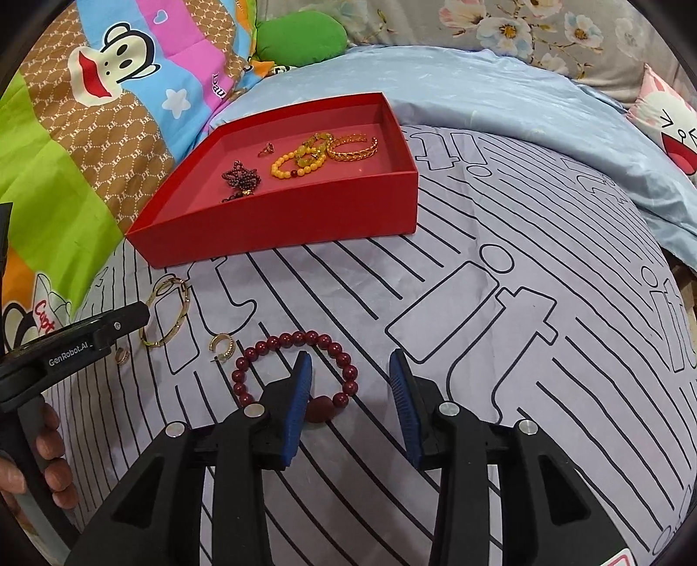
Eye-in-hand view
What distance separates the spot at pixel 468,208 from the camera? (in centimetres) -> 19.4 centimetres
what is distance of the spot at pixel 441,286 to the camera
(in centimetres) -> 15.8 centimetres
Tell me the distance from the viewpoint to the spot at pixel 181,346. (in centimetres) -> 16.0 centimetres
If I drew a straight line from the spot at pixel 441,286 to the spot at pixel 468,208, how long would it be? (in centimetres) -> 8.2 centimetres
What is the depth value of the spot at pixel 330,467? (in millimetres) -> 110 millimetres
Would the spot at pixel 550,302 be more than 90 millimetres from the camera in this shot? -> yes
